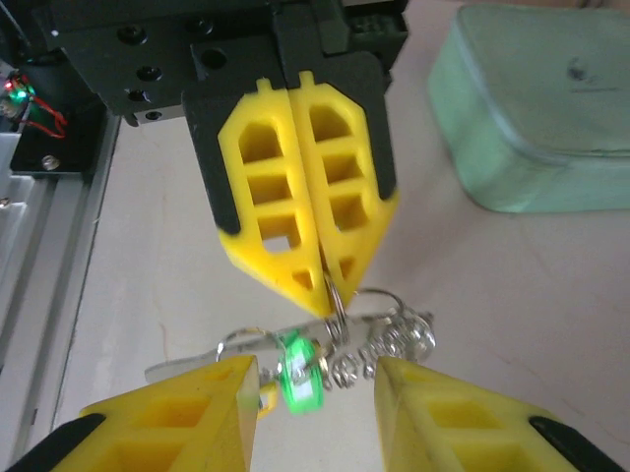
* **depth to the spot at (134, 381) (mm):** 281
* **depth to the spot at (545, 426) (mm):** 61
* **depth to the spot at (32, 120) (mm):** 367
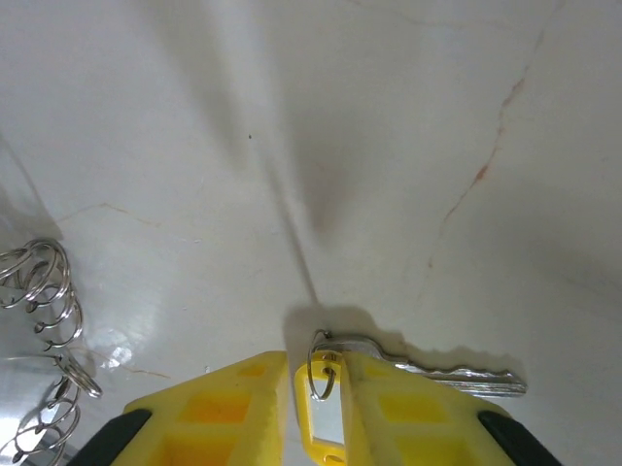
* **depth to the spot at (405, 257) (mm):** 89
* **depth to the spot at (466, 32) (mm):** 69
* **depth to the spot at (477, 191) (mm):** 79
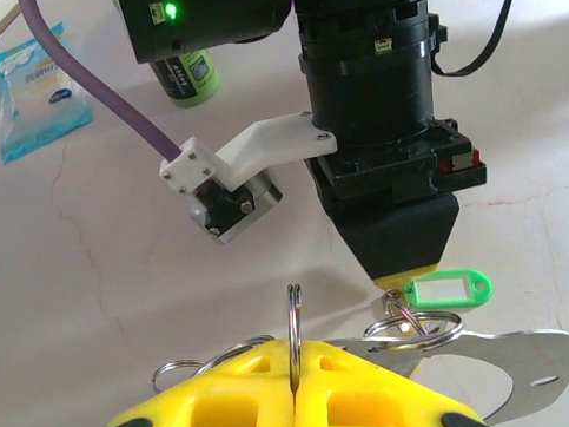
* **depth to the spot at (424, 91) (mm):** 194
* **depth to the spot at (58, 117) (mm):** 441
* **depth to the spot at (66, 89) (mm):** 455
